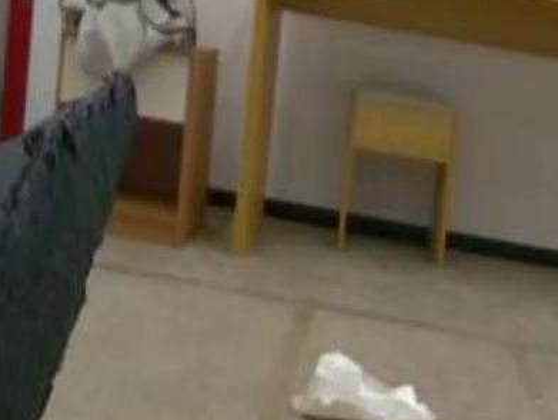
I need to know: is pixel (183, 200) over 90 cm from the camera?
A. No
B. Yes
B

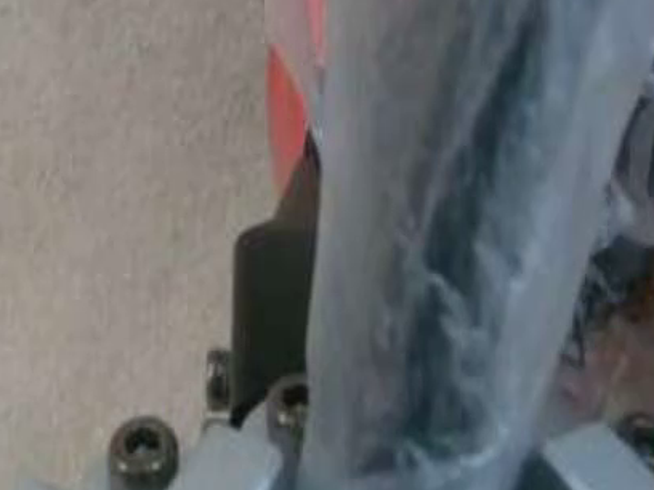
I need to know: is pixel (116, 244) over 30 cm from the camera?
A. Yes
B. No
A

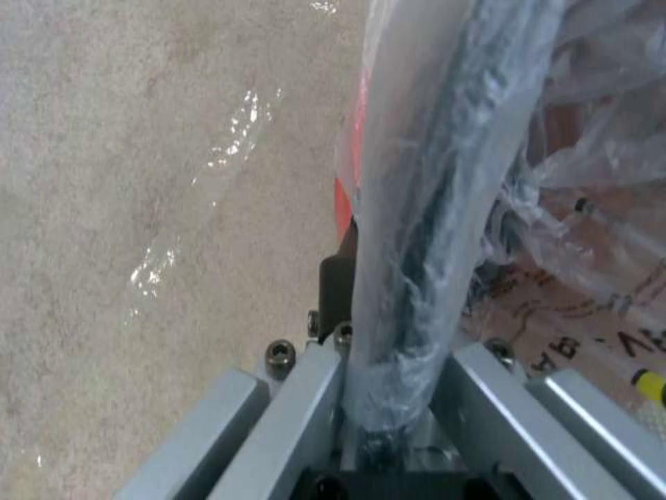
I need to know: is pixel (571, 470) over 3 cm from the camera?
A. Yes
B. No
A

